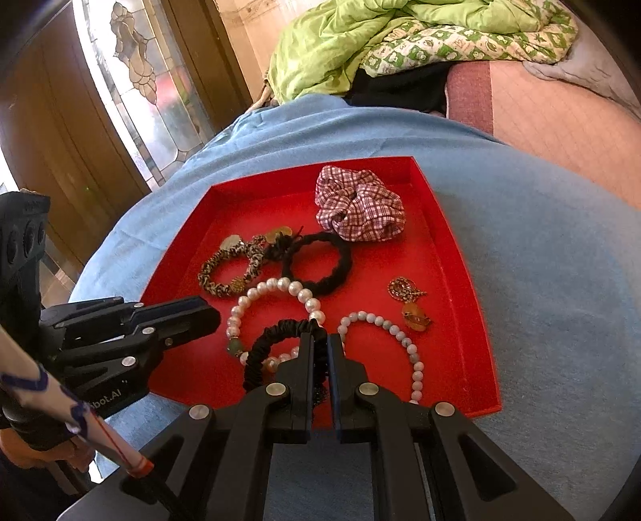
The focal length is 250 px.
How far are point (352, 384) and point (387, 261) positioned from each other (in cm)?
11.8

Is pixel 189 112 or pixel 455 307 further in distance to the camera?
pixel 189 112

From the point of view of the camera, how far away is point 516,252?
15.8cm

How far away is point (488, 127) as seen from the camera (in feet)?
1.06

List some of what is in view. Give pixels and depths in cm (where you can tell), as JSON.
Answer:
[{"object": "leopard scrunchie", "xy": [228, 273]}, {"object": "black hair tie", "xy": [316, 263]}, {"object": "stained-glass door", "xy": [136, 80]}, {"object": "black beaded scrunchie", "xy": [272, 341], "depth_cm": 13.7}, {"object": "pale bead bracelet", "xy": [384, 325]}, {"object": "checked scrunchie", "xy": [360, 206], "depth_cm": 18.4}]

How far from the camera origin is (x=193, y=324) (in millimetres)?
133

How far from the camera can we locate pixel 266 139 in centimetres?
41.1

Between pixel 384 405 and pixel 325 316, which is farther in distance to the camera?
pixel 325 316

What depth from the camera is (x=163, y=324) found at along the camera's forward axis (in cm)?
11.9

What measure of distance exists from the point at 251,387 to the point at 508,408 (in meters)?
0.15

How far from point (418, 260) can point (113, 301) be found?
22.9 centimetres

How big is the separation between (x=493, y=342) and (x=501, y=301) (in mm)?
34

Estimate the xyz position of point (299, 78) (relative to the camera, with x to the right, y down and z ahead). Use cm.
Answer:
(-4.0, -47.3, 44.8)

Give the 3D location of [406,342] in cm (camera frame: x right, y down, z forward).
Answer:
(5.3, 3.9, 13.3)

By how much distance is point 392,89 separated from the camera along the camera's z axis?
1.381 ft

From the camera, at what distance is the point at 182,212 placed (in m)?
0.32

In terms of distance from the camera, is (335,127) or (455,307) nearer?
(455,307)

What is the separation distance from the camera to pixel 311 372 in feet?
0.29
